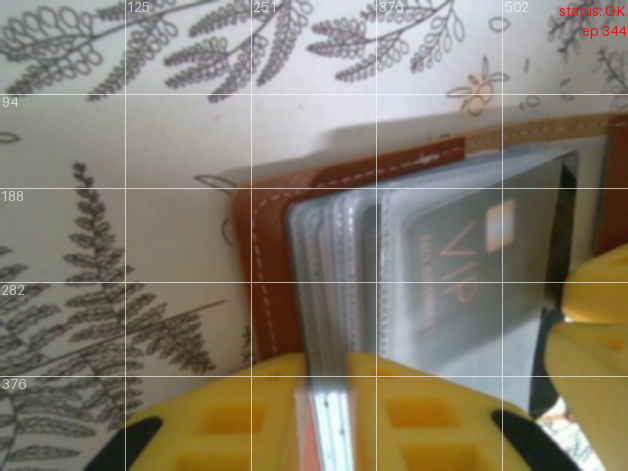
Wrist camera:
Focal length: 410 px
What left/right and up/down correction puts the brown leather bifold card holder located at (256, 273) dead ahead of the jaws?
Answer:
1.4 cm to the left; 2.7 cm up
